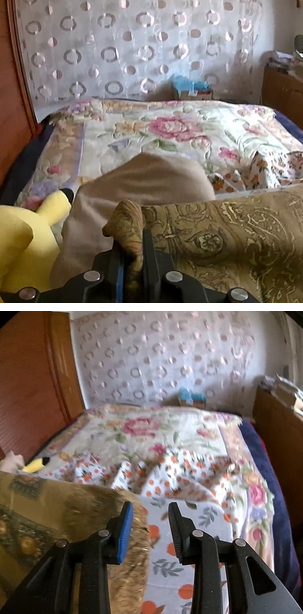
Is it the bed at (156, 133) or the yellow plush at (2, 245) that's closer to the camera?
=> the yellow plush
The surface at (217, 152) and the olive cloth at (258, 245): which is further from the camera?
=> the surface at (217, 152)
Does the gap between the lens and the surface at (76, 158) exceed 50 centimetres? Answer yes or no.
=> yes
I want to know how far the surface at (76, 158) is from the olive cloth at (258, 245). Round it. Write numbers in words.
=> sixty-seven centimetres
